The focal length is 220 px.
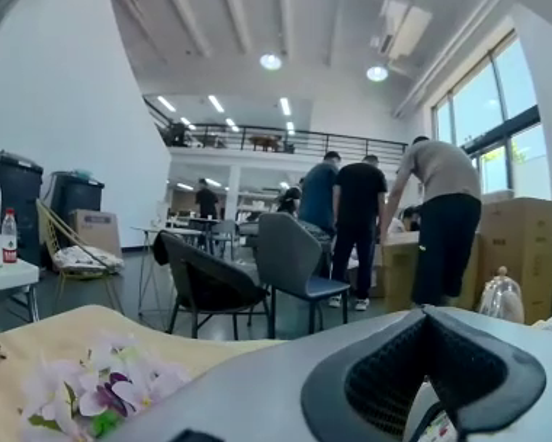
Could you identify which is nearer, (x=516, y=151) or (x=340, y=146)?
(x=516, y=151)

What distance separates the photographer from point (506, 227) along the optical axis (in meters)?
1.109

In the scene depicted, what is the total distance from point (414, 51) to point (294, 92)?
122.96 inches

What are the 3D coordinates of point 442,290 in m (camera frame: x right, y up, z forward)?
(0.981, -0.462, 1.064)

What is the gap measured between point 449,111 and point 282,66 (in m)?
4.400

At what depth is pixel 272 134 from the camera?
18.520 ft

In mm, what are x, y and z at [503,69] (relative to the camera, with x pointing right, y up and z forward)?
(3776, 2742, 1920)

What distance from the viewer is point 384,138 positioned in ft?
15.629

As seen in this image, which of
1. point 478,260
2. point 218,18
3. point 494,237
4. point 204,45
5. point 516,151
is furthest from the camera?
point 204,45

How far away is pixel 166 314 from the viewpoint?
173.0 centimetres

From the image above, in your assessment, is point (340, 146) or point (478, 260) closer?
point (478, 260)

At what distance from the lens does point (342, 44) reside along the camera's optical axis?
413.1cm

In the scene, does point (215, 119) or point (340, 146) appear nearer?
point (340, 146)

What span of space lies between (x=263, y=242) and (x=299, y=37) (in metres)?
5.500

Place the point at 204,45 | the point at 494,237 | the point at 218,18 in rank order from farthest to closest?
the point at 204,45 → the point at 218,18 → the point at 494,237

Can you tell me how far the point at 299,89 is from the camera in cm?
502.1

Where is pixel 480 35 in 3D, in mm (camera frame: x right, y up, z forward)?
(3274, 3323, 1906)

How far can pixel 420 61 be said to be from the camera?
3.642 metres

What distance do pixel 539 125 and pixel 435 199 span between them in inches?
118.88

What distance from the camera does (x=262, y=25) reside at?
4333 mm

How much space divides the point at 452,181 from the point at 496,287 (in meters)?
0.864

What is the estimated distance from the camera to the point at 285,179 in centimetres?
560.0

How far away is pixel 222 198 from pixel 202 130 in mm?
2001
